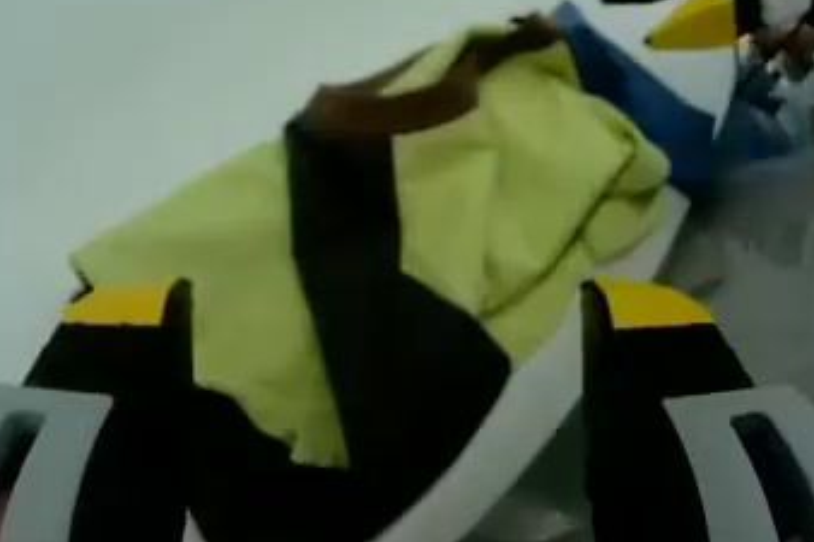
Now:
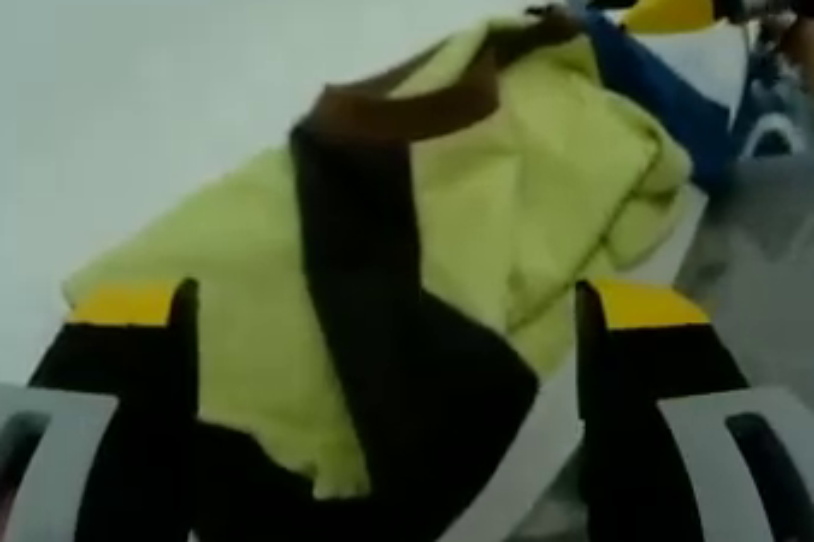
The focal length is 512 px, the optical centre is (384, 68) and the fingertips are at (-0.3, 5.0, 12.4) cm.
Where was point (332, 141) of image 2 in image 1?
[324, 136]
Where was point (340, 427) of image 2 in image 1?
[322, 398]
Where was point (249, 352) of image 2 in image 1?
[239, 327]
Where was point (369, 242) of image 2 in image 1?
[353, 228]
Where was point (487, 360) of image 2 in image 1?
[462, 341]
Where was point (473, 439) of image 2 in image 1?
[446, 416]
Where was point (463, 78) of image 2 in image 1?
[445, 78]
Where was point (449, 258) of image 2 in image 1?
[427, 245]
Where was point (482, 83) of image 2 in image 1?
[463, 84]
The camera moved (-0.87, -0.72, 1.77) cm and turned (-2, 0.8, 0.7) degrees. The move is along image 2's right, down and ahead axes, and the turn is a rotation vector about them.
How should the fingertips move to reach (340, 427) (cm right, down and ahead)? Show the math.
Match in image 1: (322, 398)
Lens distortion: too large to triangulate
Depth ≈ 13.6 cm
Right of the camera ≈ -1.4 cm
Down from the camera ≈ 11.7 cm
Offset = (right, down, depth) − fingertips = (-1.4, 11.7, 13.6) − (-0.3, 5.0, 12.4) = (-1.1, 6.7, 1.2) cm
Between the fingers? no
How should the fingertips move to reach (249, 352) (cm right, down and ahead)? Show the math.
Match in image 1: (239, 327)
Lens distortion: too large to triangulate
Depth ≈ 14.3 cm
Right of the camera ≈ -4.4 cm
Down from the camera ≈ 9.2 cm
Offset = (right, down, depth) − fingertips = (-4.4, 9.2, 14.3) − (-0.3, 5.0, 12.4) = (-4.1, 4.2, 1.9) cm
Between the fingers? no
